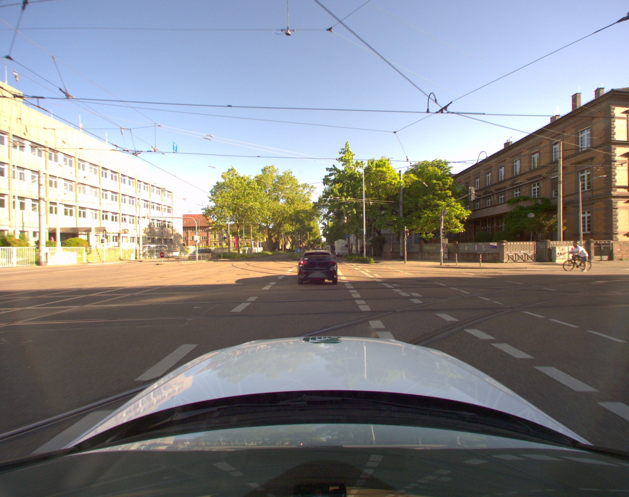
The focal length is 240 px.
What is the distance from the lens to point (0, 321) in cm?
556

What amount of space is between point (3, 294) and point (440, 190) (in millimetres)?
30451

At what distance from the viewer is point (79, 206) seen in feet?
150

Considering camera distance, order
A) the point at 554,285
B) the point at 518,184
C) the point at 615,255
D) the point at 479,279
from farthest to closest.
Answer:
1. the point at 518,184
2. the point at 615,255
3. the point at 479,279
4. the point at 554,285

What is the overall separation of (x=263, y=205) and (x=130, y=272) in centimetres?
2537

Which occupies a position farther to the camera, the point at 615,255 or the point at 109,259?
the point at 109,259

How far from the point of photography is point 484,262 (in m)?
20.0

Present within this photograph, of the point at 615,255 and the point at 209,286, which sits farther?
the point at 615,255

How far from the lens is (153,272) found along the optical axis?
1706 centimetres

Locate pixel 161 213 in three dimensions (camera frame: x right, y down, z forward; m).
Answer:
(-45.98, -9.76, 68.60)

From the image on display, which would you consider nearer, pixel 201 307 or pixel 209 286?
pixel 201 307

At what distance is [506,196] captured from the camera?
113 ft

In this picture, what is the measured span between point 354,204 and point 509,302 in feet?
74.3

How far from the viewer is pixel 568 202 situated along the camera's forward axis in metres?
25.7

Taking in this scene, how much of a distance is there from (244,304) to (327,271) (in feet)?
11.7

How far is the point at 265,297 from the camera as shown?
7.47m

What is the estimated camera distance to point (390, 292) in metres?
7.81

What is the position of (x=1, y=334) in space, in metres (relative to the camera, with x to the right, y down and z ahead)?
(-6.34, 1.72, 4.69)

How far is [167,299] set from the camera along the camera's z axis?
294 inches

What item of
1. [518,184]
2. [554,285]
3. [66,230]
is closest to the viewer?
[554,285]

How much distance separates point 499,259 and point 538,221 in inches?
305

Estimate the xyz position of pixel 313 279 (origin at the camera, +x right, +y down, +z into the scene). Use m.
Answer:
(-0.20, 1.25, 9.06)

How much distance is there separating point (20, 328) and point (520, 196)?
1528 inches
